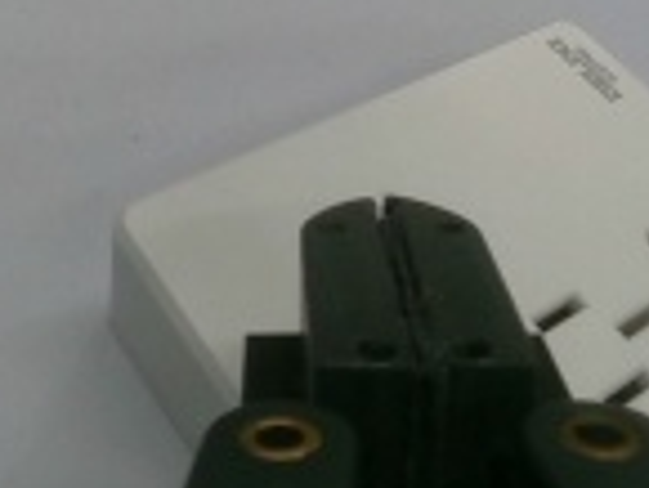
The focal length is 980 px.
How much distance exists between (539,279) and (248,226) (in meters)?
0.039

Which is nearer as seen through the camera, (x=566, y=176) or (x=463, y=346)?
(x=463, y=346)

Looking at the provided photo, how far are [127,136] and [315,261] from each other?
0.081m

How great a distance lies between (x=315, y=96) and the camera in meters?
0.177

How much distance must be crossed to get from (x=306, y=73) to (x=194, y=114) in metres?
0.024

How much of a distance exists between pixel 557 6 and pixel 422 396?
0.144m

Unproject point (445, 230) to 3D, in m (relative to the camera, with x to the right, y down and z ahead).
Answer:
(0.012, -0.001, 0.101)

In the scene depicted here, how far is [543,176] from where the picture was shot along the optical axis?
141 millimetres

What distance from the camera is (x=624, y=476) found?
69mm

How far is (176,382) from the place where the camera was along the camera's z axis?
4.98 inches

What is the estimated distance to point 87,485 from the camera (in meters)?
0.129

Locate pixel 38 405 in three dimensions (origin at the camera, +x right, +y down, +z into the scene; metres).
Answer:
(-0.040, 0.022, 0.134)

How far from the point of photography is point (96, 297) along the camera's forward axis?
0.478 ft

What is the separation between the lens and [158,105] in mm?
170

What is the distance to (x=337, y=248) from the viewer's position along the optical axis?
0.096m

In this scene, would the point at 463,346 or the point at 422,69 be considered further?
the point at 422,69

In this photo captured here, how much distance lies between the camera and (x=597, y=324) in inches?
5.00

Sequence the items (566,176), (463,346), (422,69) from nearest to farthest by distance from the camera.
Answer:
(463,346)
(566,176)
(422,69)

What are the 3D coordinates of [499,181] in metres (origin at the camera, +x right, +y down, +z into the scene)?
(0.025, -0.009, 0.139)

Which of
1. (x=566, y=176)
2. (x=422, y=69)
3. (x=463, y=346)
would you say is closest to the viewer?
(x=463, y=346)

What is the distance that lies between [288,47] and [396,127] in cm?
5.0

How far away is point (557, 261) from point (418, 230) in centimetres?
3.9
